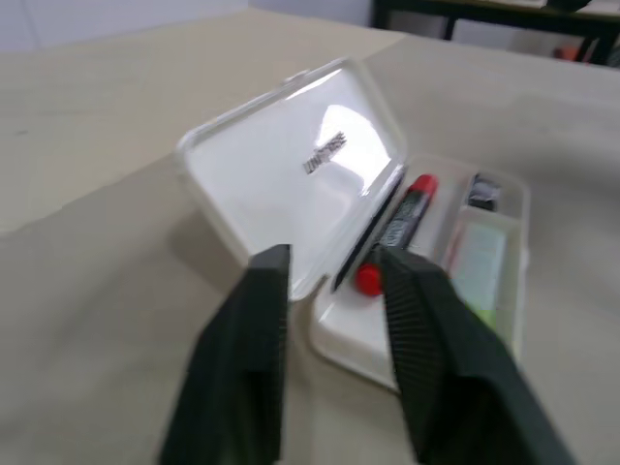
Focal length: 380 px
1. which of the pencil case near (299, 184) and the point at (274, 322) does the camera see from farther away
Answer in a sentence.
The pencil case near (299, 184), it's more distant.
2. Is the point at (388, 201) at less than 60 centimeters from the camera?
Yep.
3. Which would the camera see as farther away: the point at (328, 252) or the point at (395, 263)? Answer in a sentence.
The point at (328, 252) is further away.
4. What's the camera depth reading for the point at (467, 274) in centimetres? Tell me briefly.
20.2 centimeters.
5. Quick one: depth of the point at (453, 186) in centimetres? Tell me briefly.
Depth: 27.2 centimeters.
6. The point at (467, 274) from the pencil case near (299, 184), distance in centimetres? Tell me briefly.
Somewhere around 10.1 centimeters.
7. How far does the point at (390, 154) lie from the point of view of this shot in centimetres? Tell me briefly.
About 26.1 centimeters.
